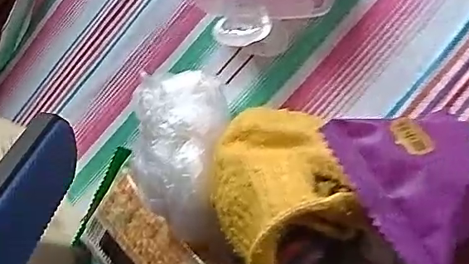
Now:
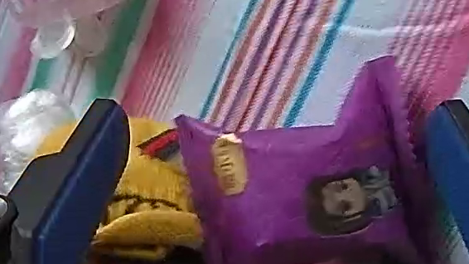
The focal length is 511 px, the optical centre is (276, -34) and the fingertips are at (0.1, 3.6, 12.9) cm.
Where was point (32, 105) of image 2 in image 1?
[197, 83]
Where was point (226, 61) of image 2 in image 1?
[412, 91]
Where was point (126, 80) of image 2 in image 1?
[297, 84]
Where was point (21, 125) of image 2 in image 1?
[182, 99]
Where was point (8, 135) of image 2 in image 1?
[167, 104]
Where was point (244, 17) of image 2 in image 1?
[438, 58]
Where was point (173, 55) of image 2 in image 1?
[356, 73]
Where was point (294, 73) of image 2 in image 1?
out of view
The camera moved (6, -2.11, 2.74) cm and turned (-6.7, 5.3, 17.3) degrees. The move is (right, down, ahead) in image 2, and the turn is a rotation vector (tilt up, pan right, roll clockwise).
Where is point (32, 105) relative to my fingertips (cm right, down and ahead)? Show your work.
In image 1: (197, 83)
Lens distortion: too large to triangulate
Depth by eye ~ 18.5 cm
Right of the camera ~ -9.9 cm
Down from the camera ~ 5.6 cm
From the fingertips = (right, down, depth) - fingertips = (-9.9, 5.6, 18.5) - (0.1, 3.6, 12.9) = (-10.0, 2.0, 5.6) cm
Between the fingers? no
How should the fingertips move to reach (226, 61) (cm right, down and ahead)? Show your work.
In image 1: (412, 91)
Lens distortion: small
Without the rotation = (412, 91) rotated by (6.7, -5.3, -17.3) degrees = (382, -9)
Disparity in x = 382 - 226 = 156 px
Pixels from centre = 382 - 276 = 106 px
Depth = (focal length * move right - pixels from centre * move ahead) / disparity = (511 * 6 - 106 * 2.74) / 156 = (3066 - 290.44) / 156 = 2775.56 / 156 = 17.8 cm
Right of the camera = (x - centre x) * depth / focal length = (226 - 276) * 17.8 / 511 = -1.7 cm
Down from the camera = (y - centre y) * depth / focal length = (61 - (-34)) * 17.8 / 511 = 3.3 cm
From the fingertips = (right, down, depth) - fingertips = (-1.7, 3.3, 17.8) - (0.1, 3.6, 12.9) = (-1.8, -0.3, 4.9) cm
Between the fingers? no
